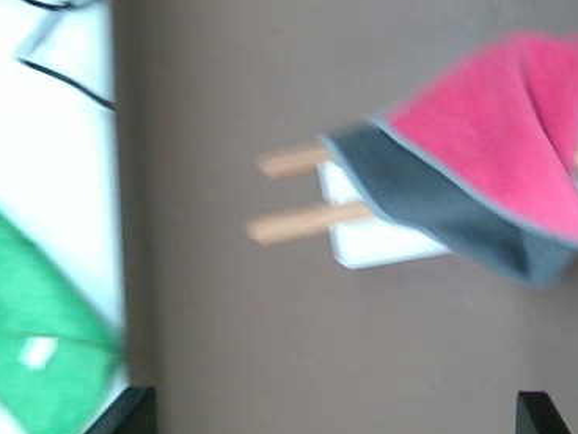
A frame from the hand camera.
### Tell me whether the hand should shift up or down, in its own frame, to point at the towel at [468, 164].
Up.

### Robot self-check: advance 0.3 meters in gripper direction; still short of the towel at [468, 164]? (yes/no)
No.

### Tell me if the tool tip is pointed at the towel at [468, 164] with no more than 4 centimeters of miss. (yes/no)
No.

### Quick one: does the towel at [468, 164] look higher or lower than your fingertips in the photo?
Higher.

